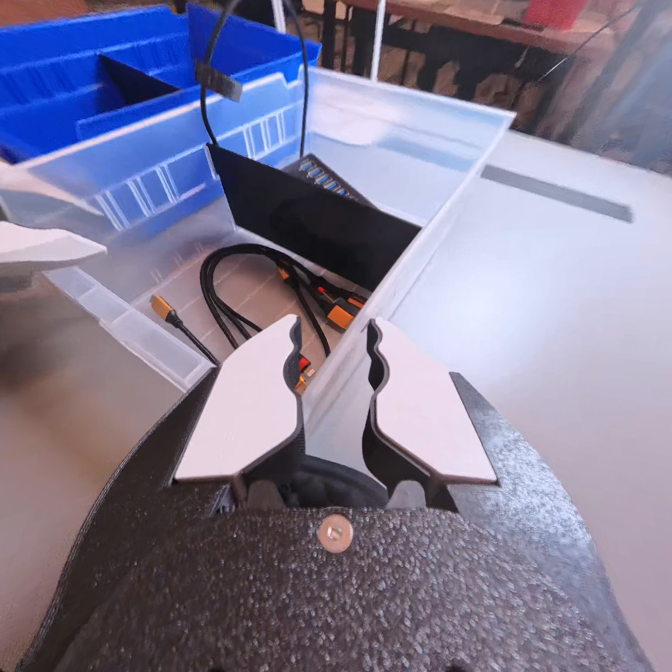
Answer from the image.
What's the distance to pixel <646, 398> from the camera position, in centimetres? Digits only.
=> 23.3
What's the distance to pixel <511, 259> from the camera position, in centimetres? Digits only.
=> 31.0
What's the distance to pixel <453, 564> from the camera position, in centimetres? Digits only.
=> 4.6
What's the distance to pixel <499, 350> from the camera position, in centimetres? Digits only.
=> 24.5
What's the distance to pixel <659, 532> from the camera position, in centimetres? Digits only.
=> 18.0
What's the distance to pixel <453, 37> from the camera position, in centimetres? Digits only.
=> 121.8
